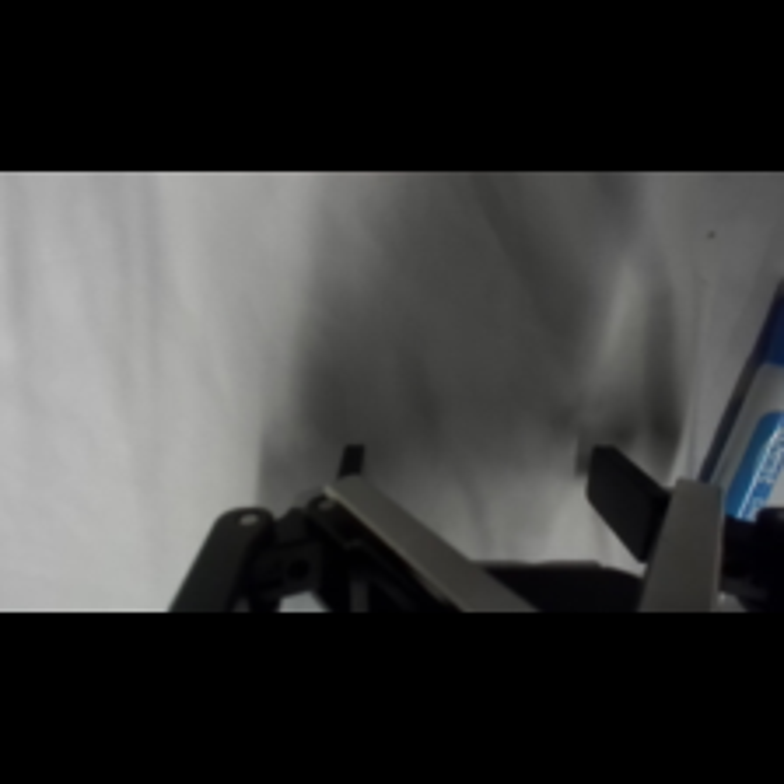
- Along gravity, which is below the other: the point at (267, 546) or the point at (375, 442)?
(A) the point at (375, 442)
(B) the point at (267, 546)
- (A) the point at (375, 442)
